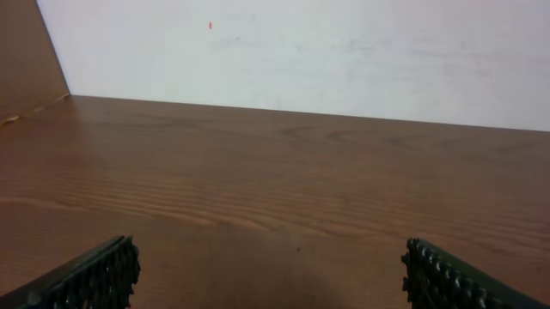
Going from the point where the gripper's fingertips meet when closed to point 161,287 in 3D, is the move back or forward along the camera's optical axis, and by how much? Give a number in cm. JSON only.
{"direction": "forward", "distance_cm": 15.9}

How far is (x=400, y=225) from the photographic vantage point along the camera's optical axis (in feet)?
1.103

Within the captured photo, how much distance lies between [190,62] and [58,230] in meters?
0.396

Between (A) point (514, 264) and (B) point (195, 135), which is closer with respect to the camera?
(A) point (514, 264)

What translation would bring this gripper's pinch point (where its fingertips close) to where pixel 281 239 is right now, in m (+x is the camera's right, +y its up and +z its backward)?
(0.006, -0.060, -0.215)

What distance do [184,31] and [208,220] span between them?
403 mm

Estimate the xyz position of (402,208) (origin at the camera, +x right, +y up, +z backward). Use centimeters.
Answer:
(16.3, -6.9, -36.2)

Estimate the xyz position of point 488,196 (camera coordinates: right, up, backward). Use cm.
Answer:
(29.9, -5.9, -39.0)

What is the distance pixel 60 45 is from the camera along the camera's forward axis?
0.586 meters

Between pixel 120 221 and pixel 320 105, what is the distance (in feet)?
1.427

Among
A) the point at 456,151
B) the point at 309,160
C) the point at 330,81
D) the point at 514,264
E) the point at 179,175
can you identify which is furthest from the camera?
the point at 330,81

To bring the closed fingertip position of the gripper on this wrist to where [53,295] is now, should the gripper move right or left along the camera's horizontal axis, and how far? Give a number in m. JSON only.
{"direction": "left", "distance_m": 0.048}

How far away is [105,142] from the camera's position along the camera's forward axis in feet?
1.552

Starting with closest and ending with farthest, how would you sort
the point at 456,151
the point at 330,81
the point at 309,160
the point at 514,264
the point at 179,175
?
the point at 514,264, the point at 179,175, the point at 309,160, the point at 456,151, the point at 330,81

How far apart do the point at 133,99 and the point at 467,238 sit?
0.672m

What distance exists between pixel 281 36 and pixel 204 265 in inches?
17.22

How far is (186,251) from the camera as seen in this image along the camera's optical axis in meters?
0.289

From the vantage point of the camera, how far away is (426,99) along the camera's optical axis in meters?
0.580

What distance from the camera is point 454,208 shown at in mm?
367

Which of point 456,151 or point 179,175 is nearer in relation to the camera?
point 179,175

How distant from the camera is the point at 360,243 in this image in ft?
1.018

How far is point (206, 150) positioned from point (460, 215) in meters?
0.377

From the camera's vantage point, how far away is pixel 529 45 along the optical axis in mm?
514

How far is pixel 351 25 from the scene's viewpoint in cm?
51.9

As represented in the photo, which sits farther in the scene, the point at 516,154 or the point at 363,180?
the point at 516,154

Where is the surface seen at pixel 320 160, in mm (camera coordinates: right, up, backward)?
(71, -9, -451)

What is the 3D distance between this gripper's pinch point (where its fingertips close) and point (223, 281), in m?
0.195
